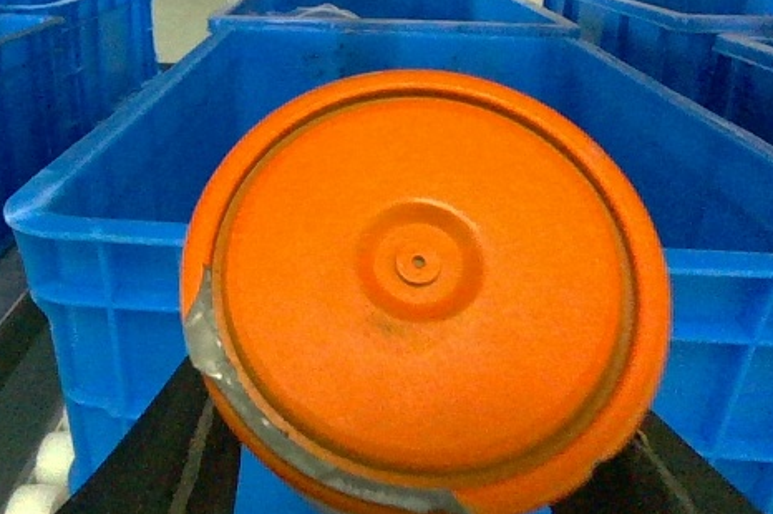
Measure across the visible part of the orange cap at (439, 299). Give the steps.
Real size: about 4.7 cm
Endpoints: (183, 299), (667, 299)
Apparent size = 667 - 183 = 484 px
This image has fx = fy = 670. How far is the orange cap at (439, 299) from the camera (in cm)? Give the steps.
Distance = focal length * real size / apparent size = 670 * 4.7 / 484 = 6.5 cm
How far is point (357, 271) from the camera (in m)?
0.065
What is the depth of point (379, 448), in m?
0.062
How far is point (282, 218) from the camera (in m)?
0.067
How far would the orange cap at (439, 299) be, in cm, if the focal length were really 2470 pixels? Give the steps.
Distance = focal length * real size / apparent size = 2470 * 4.7 / 484 = 24.0 cm
